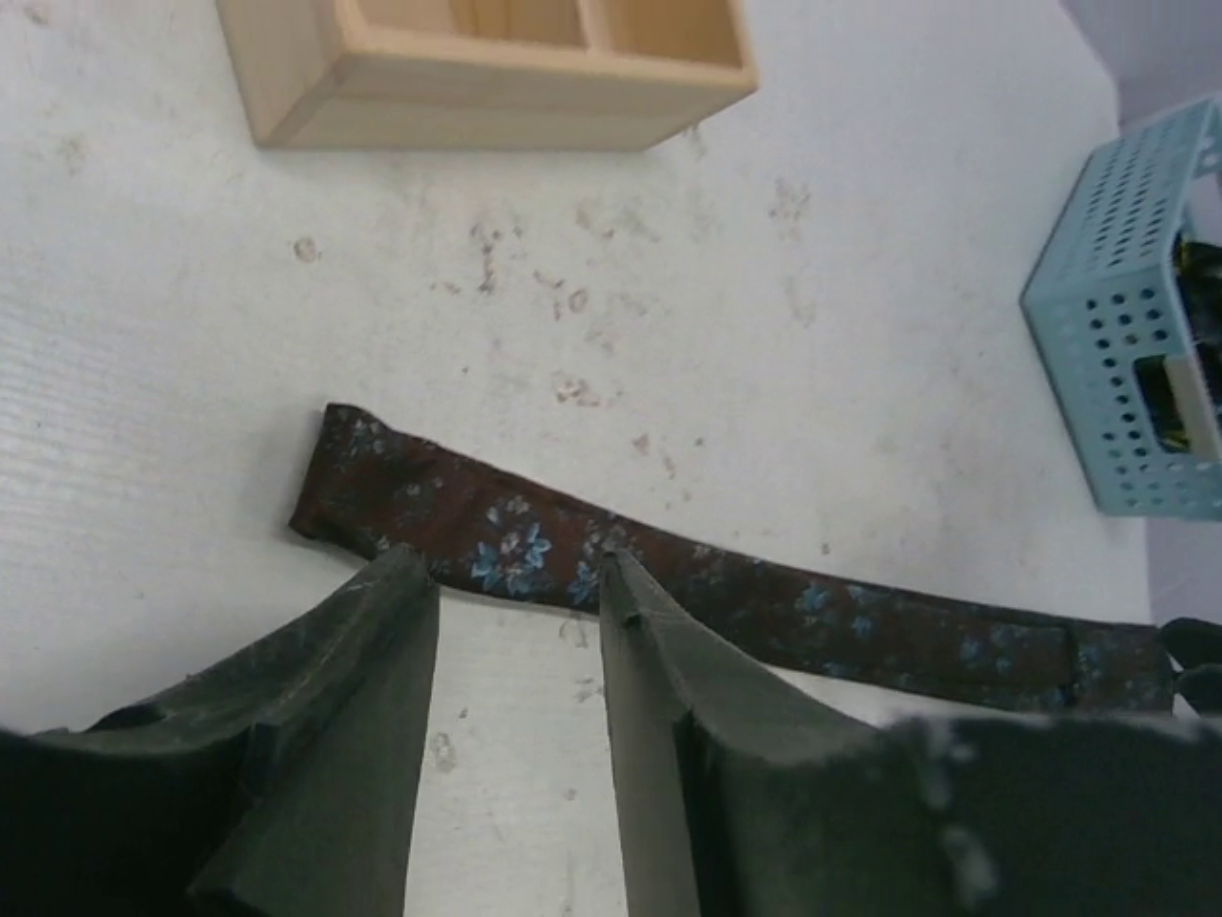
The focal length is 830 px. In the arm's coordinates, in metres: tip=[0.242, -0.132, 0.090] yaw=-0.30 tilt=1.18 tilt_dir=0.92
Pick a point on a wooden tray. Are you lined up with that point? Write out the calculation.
Wooden tray: pixel (411, 75)
Where the gripper would land if lowered vertically: (305, 574)
Gap right in the image ≈ -0.003 m
Gap up in the image ≈ 0.116 m
Image right, in the arm's axes = (cos(yaw), sin(yaw)) = (cos(-0.30), sin(-0.30)) = (0.955, -0.296)
Image up, in the arm's axes = (-sin(yaw), cos(yaw)) = (0.296, 0.955)
Move = gap right * image right + gap up * image up = -0.003 * (0.955, -0.296) + 0.116 * (0.296, 0.955) = (0.031, 0.112) m
New position = tip + move = (0.242, -0.132) + (0.031, 0.112) = (0.273, -0.020) m
Distance to move = sqrt(0.031^2 + 0.112^2) = 0.116 m
Lined up (within 0.02 m)? 0.116 >= 0.02, so no
